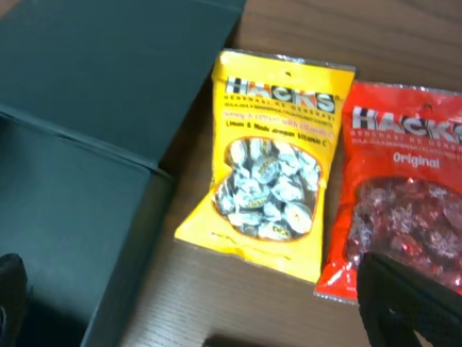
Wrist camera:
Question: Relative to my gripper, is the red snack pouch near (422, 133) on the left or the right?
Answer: Right.

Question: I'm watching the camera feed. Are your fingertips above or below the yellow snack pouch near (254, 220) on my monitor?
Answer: Below.

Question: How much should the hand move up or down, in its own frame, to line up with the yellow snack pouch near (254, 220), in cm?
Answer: Down: 8.3 centimeters.

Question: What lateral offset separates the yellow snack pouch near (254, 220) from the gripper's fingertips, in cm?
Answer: Right: 5.1 centimeters.

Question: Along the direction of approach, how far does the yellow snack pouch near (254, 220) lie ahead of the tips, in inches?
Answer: Around 5.7 inches.

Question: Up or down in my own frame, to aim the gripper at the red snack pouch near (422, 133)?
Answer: Down.

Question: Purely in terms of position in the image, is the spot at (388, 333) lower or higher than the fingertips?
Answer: Lower.

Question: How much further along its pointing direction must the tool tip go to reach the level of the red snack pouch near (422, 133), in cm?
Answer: Around 16.7 centimeters.

